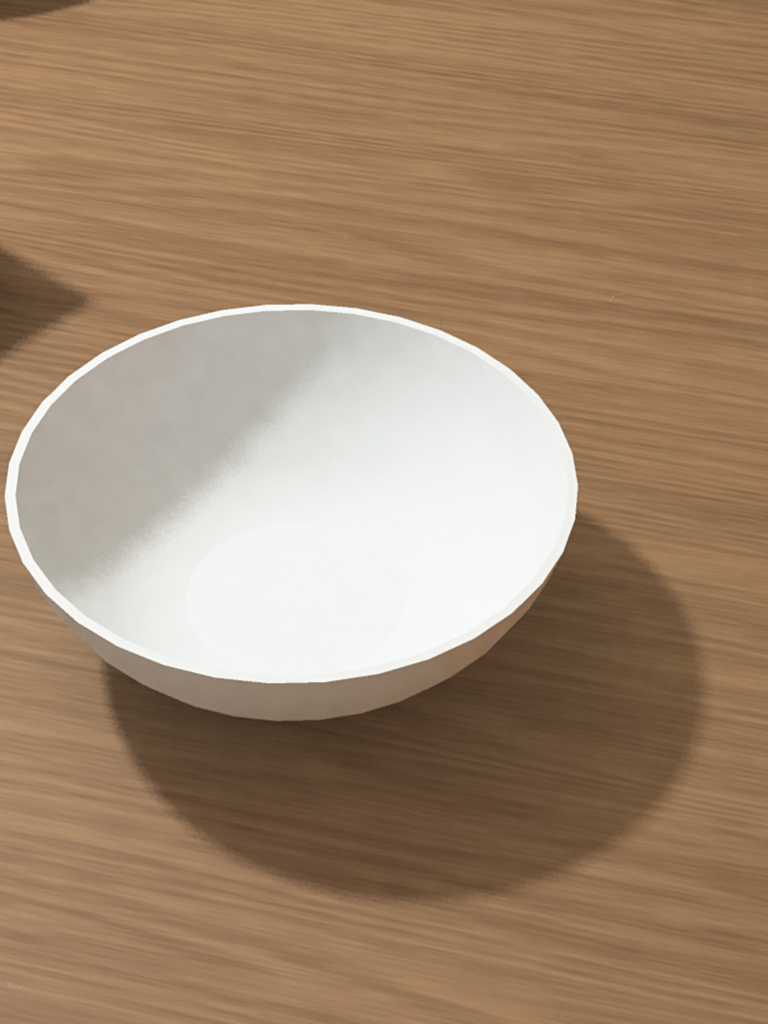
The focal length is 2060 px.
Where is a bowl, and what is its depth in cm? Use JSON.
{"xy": [291, 507], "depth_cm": 69.4}
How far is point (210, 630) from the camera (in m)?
0.652
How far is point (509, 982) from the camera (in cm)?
56.0
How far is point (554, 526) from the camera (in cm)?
62.8
